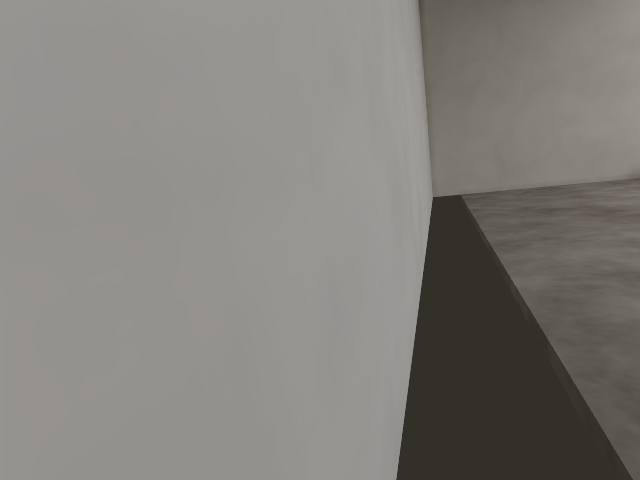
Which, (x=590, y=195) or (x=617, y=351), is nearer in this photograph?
(x=617, y=351)

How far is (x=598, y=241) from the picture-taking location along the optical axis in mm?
1790

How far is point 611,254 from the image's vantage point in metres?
1.568

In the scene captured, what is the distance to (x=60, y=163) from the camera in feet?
0.323

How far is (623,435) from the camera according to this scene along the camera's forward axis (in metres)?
0.614

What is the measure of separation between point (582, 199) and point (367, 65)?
3.189m

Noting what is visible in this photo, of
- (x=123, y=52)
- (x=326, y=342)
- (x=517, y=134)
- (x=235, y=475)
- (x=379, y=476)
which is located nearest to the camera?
(x=123, y=52)

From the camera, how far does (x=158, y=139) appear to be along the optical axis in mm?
134

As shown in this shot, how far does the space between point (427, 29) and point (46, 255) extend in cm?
505.7

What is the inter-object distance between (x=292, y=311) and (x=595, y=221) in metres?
2.504

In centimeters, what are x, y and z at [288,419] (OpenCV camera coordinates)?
(-1.7, 9.7, 22.2)

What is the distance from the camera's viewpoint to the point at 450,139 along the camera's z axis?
4.587m

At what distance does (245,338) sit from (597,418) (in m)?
0.716

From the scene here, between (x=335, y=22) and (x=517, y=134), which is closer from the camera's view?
(x=335, y=22)

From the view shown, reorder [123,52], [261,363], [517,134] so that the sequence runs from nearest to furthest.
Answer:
[123,52] < [261,363] < [517,134]

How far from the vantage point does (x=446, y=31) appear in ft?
14.424

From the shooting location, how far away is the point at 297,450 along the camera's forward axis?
0.232 m

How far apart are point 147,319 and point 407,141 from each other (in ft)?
4.053

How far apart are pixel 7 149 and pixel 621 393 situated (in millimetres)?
907

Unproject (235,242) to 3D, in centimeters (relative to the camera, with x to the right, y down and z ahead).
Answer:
(-3.7, 0.1, 17.9)

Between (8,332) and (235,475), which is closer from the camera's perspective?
(8,332)

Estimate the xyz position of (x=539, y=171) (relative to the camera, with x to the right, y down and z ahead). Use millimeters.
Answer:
(2349, -733, 4408)

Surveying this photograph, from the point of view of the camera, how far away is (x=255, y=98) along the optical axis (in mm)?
209
